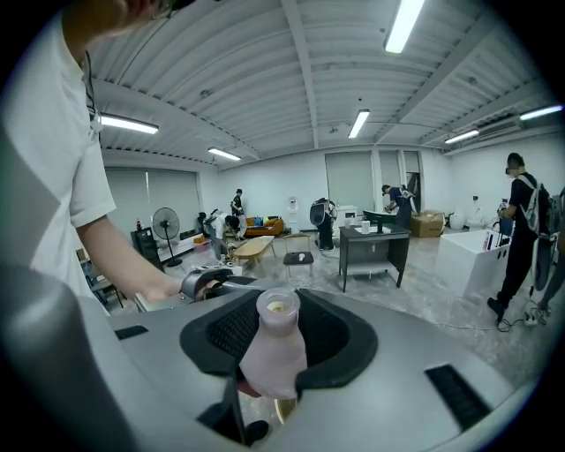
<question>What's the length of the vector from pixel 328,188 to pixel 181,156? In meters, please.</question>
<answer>4.85</answer>
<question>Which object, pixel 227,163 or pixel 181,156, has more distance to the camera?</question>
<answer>pixel 227,163</answer>
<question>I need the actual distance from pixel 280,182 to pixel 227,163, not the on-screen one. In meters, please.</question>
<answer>2.33</answer>
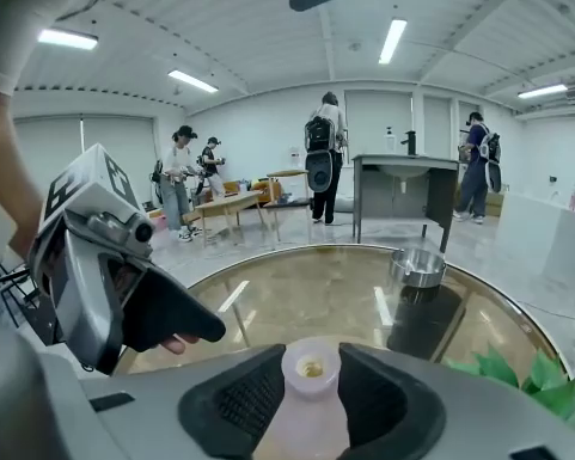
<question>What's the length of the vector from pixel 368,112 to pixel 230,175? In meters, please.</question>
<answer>3.75</answer>
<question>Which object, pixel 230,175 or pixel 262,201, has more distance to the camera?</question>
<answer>pixel 230,175</answer>
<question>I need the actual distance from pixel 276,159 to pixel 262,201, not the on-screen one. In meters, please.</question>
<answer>1.16</answer>
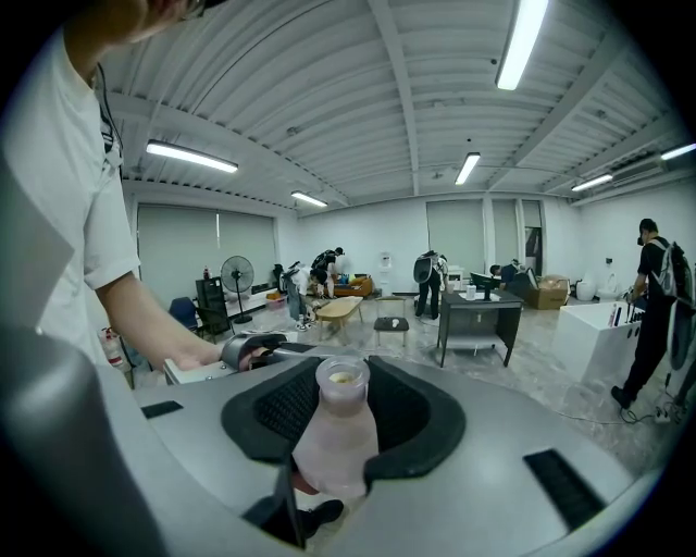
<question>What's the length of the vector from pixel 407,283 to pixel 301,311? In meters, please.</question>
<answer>3.03</answer>
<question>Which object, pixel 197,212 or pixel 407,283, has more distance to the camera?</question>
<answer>pixel 407,283</answer>
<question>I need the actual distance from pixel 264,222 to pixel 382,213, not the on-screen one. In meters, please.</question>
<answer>3.49</answer>
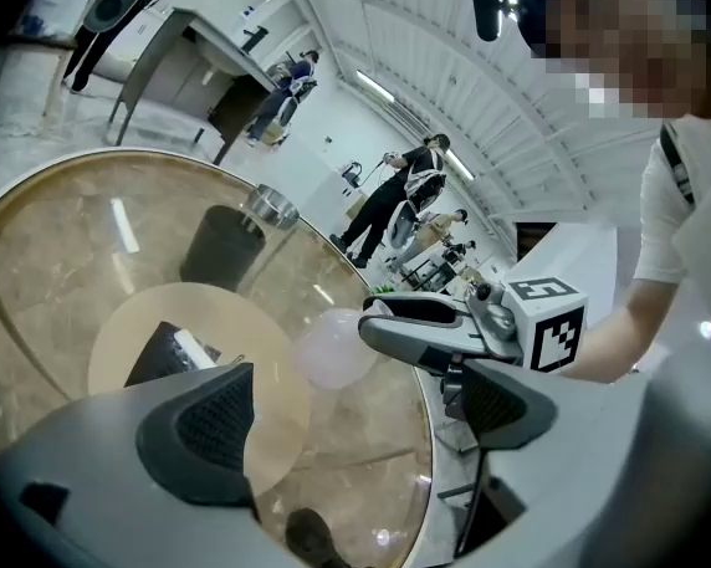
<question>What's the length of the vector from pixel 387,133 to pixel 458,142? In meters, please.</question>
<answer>2.06</answer>
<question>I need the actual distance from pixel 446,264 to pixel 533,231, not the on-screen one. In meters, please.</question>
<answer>2.23</answer>
